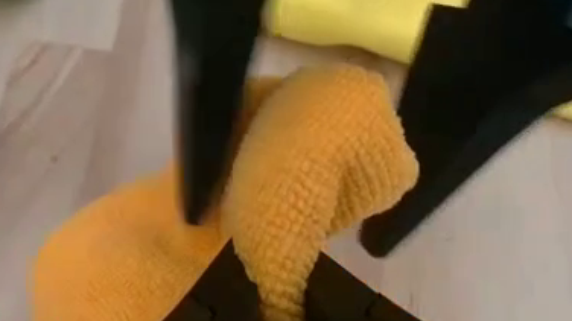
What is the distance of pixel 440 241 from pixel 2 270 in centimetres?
19.8

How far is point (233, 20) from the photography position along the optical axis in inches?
3.80

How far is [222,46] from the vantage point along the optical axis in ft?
0.326

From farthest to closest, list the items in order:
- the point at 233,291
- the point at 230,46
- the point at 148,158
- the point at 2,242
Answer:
the point at 148,158 → the point at 2,242 → the point at 230,46 → the point at 233,291

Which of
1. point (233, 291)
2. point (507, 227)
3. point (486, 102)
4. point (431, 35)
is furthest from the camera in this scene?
point (507, 227)

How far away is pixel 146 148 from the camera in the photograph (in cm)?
22.7

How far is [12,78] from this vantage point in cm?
22.5

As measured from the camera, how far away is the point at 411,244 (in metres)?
0.240

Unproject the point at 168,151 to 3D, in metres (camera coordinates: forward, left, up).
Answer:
(0.229, 0.056, 0.004)

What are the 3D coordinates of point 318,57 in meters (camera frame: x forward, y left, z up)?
(0.266, -0.016, 0.055)

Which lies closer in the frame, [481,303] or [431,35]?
[431,35]

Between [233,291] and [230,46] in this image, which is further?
[230,46]

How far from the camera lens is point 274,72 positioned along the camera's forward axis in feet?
0.839

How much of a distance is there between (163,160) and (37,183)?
57mm

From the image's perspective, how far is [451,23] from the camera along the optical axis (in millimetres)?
148

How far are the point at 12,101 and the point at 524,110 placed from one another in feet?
0.686

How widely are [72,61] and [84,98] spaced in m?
0.022

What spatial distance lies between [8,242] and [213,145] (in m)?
0.140

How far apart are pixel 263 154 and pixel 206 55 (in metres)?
0.023

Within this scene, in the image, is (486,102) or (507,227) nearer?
(486,102)

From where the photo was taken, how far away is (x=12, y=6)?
23.8 centimetres

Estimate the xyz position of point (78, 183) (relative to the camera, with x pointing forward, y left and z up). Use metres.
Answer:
(0.214, 0.094, -0.010)

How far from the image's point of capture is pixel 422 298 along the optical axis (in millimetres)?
231
